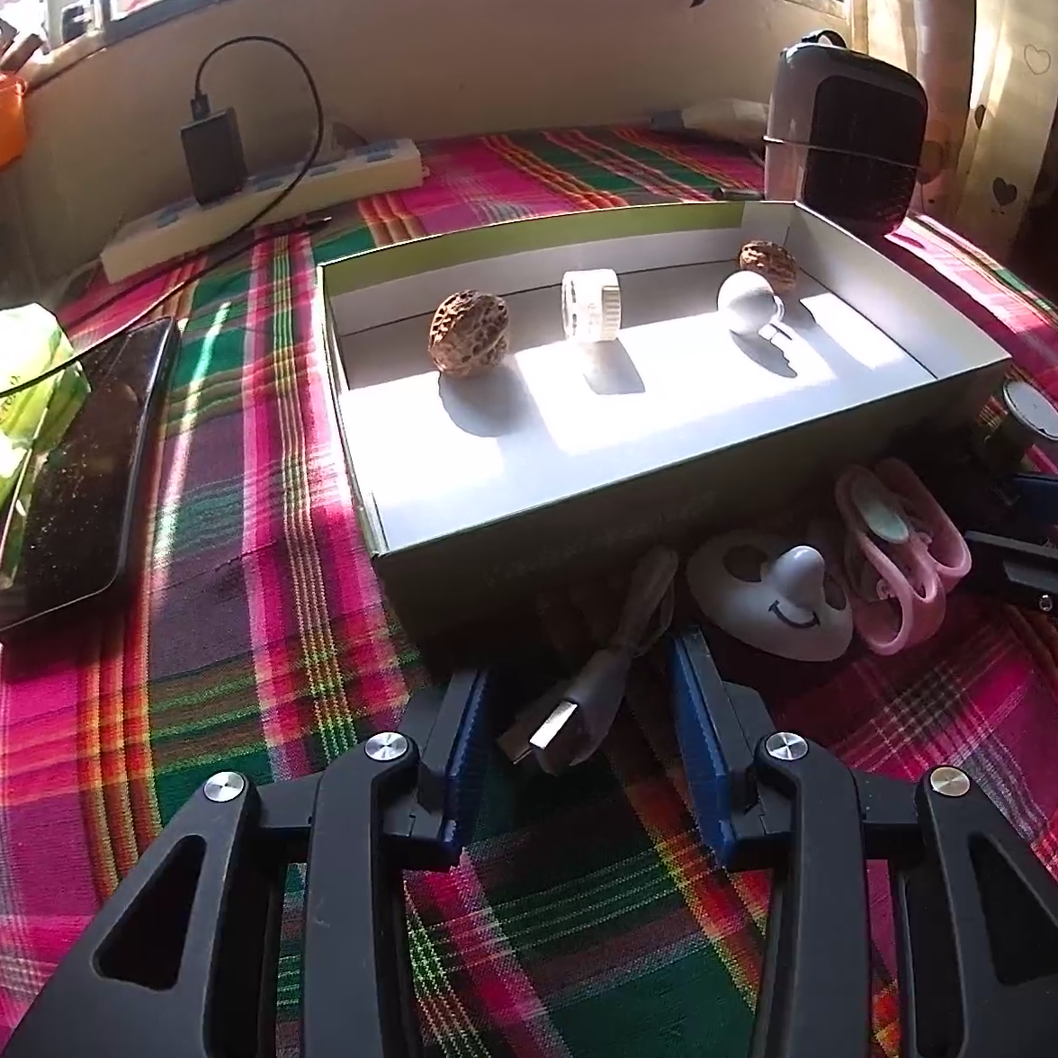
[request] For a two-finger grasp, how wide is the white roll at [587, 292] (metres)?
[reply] 0.021 metres.
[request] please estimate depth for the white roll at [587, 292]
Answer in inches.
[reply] 7.4 inches.
